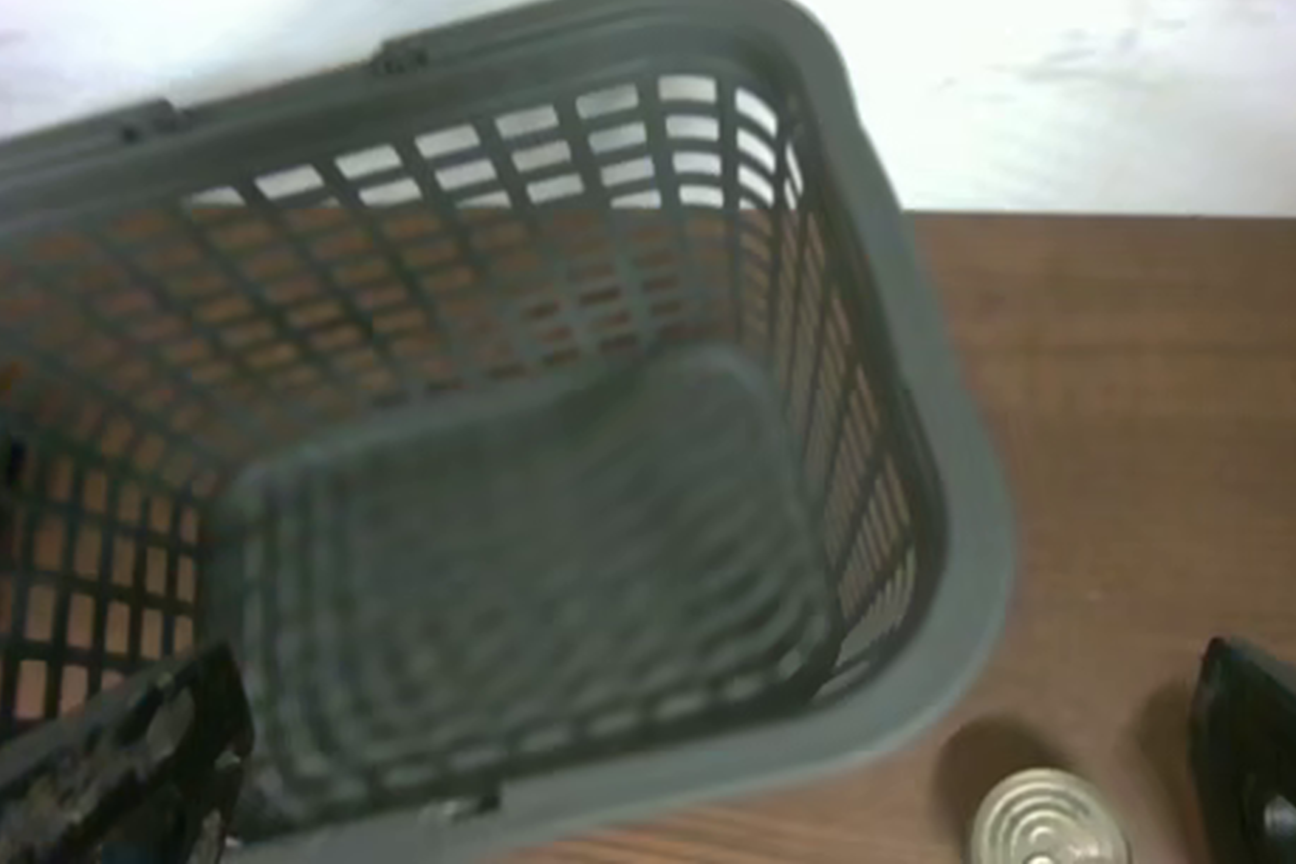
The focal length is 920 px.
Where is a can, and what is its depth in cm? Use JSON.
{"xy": [1046, 823], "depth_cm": 44.0}
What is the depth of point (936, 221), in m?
0.640
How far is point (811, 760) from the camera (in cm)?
23.7
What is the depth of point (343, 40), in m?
0.544
